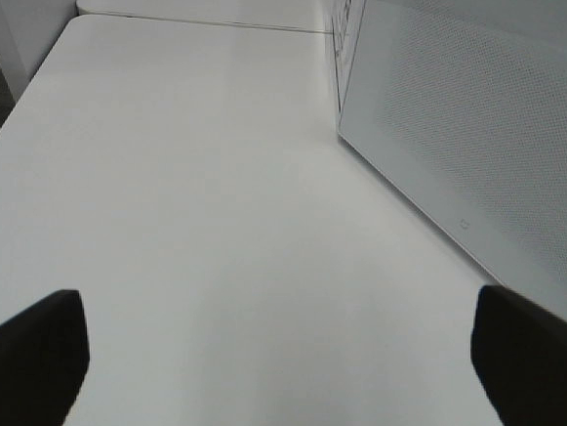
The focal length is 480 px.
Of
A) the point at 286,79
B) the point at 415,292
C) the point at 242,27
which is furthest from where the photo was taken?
the point at 242,27

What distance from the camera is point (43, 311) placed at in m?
0.103

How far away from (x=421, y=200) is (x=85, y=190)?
0.320 m

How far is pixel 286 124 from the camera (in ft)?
1.802

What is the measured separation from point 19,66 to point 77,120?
0.113 metres

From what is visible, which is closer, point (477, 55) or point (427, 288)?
point (477, 55)

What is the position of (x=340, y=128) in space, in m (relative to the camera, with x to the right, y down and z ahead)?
(0.062, -0.092, 0.521)

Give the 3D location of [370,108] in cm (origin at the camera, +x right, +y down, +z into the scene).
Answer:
(8.4, -10.1, 46.5)

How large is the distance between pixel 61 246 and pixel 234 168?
17.7 centimetres

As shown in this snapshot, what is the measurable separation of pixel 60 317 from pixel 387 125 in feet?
1.280

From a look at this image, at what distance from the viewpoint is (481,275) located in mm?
434

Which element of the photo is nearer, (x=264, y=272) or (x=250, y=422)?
(x=250, y=422)

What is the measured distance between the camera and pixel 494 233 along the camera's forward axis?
1.303ft

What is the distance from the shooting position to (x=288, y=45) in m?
0.660

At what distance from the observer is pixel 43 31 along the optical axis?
59.4 centimetres

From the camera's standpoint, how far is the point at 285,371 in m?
0.359

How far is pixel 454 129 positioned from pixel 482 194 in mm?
58

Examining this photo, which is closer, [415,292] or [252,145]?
[415,292]

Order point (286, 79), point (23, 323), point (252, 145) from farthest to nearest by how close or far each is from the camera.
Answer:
point (286, 79) → point (252, 145) → point (23, 323)

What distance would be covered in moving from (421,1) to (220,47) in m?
0.343

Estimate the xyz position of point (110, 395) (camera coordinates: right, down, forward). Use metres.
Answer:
(-0.119, 0.125, 0.338)

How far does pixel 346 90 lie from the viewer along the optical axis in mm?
484

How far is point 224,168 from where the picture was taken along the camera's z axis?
1.623 feet
